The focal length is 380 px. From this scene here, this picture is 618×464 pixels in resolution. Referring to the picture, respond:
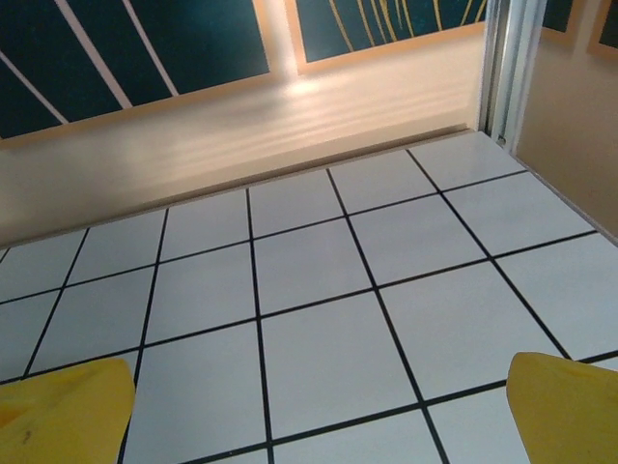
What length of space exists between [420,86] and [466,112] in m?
0.079

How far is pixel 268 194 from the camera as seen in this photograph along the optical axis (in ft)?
1.456

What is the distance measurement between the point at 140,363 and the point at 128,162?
260mm

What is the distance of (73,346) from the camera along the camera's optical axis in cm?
32.7

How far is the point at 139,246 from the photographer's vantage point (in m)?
0.417

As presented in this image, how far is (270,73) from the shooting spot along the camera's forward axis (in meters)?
0.427

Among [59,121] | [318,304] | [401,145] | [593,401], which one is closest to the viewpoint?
[593,401]

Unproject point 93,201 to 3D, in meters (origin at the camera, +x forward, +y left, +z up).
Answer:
(0.479, 0.273, 0.044)

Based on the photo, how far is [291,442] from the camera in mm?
238

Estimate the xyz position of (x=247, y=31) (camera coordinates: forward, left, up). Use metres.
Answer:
(0.398, 0.064, 0.215)

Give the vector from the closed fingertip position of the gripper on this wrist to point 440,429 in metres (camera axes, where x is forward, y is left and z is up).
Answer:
(0.135, -0.078, -0.082)

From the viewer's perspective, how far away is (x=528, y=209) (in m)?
0.353

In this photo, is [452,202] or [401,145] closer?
[452,202]

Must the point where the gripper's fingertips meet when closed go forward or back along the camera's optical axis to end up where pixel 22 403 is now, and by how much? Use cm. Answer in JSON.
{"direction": "back", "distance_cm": 2.3}

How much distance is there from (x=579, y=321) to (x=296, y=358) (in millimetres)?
200

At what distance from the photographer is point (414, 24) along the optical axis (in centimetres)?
42.0

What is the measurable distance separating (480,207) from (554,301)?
0.117 metres

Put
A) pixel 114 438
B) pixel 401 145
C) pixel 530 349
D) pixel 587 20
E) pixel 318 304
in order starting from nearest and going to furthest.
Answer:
pixel 114 438, pixel 530 349, pixel 318 304, pixel 587 20, pixel 401 145

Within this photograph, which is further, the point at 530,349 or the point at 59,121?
the point at 59,121

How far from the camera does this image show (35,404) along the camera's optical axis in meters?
0.069

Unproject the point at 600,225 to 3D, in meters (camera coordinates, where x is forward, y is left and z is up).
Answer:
(0.374, -0.289, 0.010)

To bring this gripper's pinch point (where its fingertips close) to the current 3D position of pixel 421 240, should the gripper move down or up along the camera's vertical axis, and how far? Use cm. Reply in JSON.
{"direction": "up", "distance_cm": 3.1}

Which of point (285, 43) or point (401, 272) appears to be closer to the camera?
point (401, 272)

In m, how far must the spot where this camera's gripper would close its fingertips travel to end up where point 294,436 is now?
0.174

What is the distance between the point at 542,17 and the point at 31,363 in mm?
591

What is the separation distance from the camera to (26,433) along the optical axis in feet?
0.203

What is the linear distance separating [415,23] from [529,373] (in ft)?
1.424
